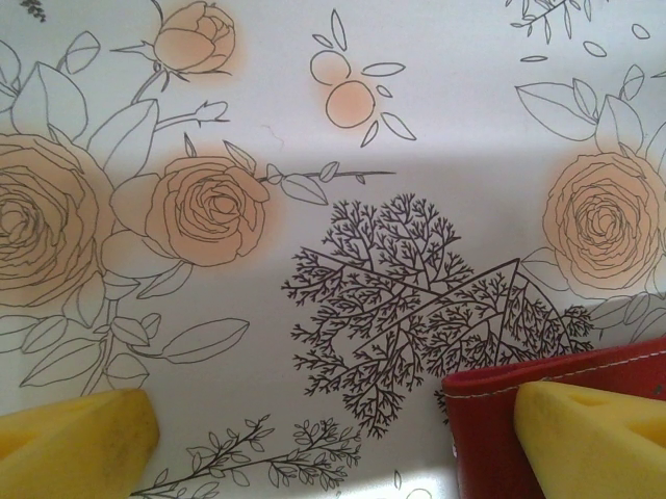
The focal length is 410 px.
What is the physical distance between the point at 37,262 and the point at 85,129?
0.103 ft

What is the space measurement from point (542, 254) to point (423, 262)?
0.111 feet

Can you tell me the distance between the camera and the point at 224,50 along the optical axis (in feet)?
0.312

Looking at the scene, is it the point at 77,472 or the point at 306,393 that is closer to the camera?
the point at 77,472

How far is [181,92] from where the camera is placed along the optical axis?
94 mm

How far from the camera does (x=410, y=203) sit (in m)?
0.102

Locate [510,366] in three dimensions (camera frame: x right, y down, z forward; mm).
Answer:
(44, 30, 103)

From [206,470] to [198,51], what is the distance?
0.323 ft

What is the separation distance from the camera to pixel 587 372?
0.321ft

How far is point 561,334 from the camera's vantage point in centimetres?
10.9

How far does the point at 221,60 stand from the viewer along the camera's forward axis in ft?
0.312

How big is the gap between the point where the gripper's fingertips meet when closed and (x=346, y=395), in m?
0.006

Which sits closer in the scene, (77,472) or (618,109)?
(77,472)

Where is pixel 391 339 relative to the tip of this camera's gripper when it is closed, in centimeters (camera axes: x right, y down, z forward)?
(1.2, -1.2, 0.8)

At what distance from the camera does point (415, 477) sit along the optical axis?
103 millimetres

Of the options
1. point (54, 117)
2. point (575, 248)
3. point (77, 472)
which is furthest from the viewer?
point (575, 248)

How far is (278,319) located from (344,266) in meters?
0.021

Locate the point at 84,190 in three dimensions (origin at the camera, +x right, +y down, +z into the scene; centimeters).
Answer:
(-5.7, -1.3, 9.0)

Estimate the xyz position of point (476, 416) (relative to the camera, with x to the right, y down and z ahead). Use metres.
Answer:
(0.033, 0.039, 0.095)

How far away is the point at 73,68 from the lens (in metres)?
0.090

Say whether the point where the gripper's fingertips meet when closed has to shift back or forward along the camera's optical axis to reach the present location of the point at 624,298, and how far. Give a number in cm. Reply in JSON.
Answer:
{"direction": "forward", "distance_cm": 1.9}

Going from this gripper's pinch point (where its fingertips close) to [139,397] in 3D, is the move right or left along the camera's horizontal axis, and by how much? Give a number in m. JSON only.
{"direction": "left", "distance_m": 0.045}

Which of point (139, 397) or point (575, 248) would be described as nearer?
point (139, 397)

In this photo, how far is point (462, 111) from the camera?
0.344 feet

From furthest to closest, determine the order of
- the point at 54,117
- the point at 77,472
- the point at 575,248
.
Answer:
the point at 575,248 → the point at 54,117 → the point at 77,472

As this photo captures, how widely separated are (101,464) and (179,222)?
50mm

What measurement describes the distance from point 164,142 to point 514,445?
0.109 metres
